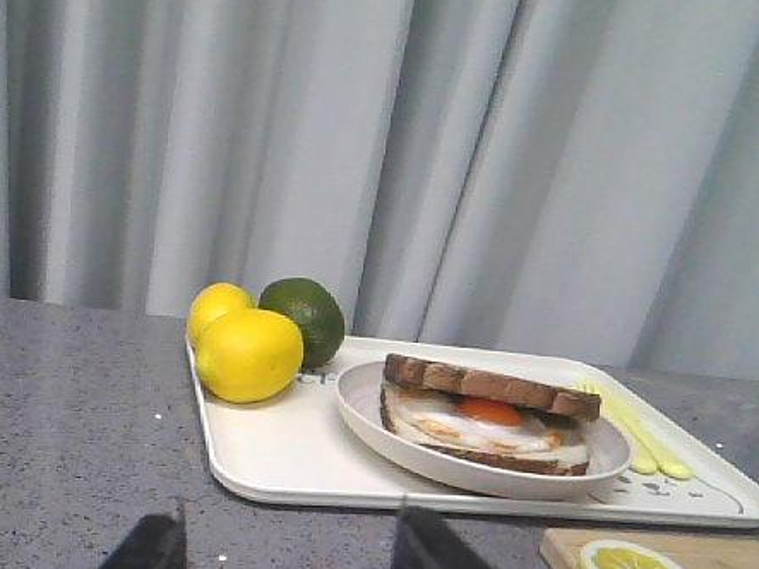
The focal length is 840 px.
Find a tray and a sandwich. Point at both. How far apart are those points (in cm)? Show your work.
Tray: pixel (281, 449), depth ≈ 52.9 cm
Sandwich: pixel (480, 415), depth ≈ 54.6 cm
Gap across the image ≈ 13.1 cm
Depth gap = 54.6 - 52.9 = 1.7 cm
Total distance = sqrt(gap across the image^2 + depth gap^2) = sqrt(13.1^2 + 1.7^2) = 13.2 cm
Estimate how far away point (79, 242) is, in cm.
71.8
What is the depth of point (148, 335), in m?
0.685
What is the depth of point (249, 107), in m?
0.712
